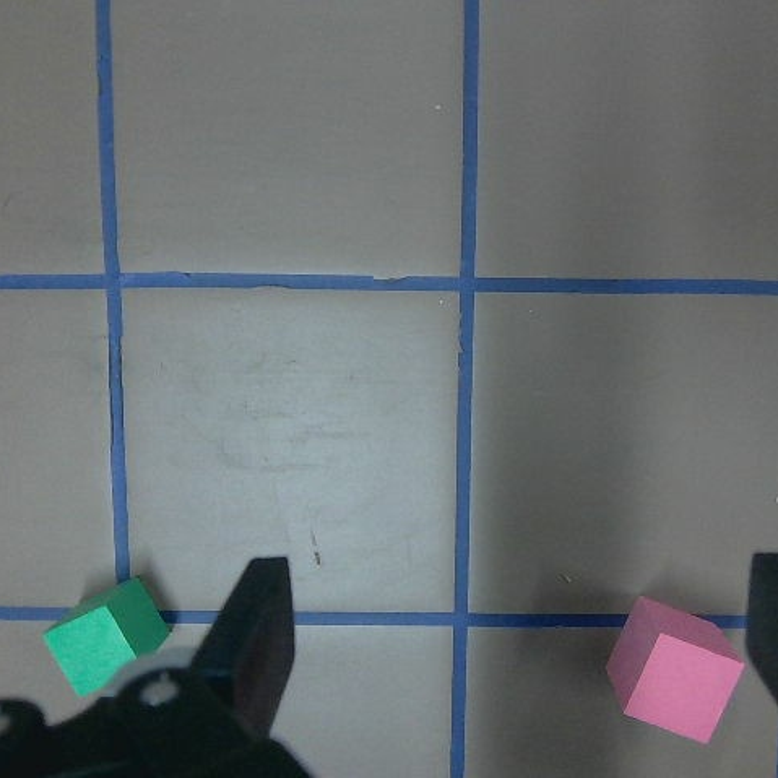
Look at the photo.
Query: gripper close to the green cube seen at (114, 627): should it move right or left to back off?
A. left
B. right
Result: B
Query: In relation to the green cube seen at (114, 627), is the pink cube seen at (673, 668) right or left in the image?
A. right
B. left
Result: A
